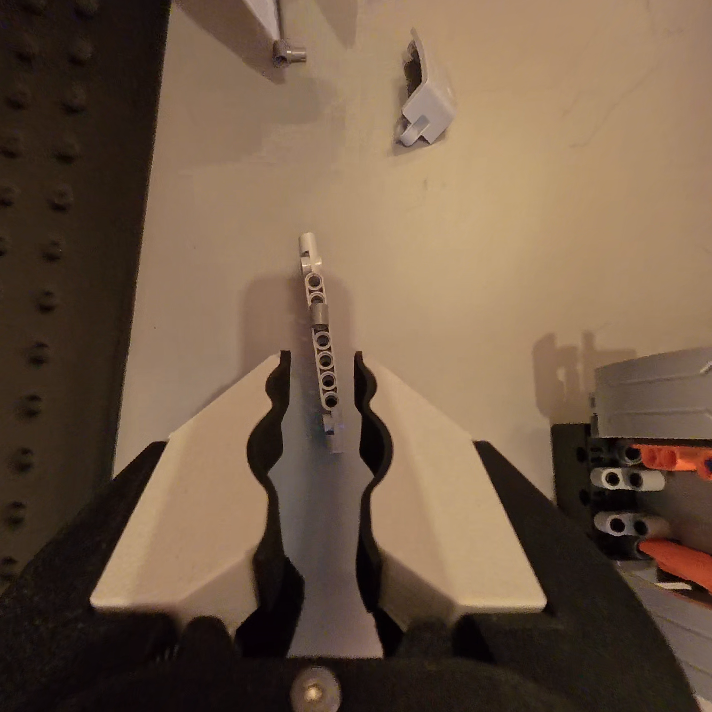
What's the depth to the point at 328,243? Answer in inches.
8.0

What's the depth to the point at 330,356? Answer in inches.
6.7

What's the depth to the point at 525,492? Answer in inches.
3.2

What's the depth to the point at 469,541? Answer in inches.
2.8

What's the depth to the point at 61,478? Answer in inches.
6.3

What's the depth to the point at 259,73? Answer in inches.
8.5

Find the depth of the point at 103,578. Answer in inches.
2.3

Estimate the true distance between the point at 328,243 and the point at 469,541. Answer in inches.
6.2

